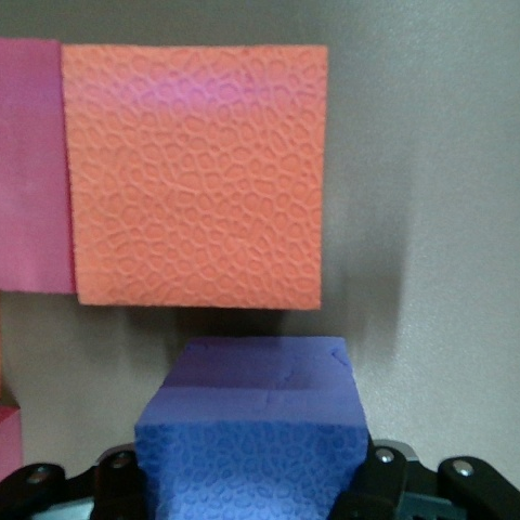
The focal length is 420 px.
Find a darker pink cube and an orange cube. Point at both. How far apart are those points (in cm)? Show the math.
Darker pink cube: pixel (2, 164), depth ~ 9.8 cm
Orange cube: pixel (195, 174), depth ~ 9.6 cm
Gap across the image ~ 4.6 cm
Depth gap = 9.8 - 9.6 = 0.2 cm
Total distance = sqrt(gap across the image**2 + depth gap**2) = sqrt(4.6**2 + 0.2**2) = 4.6 cm
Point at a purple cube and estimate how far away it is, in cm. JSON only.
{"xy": [252, 433], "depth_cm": 10.4}
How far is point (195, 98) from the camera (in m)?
0.09
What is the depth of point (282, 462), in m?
0.11
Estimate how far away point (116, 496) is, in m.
0.09
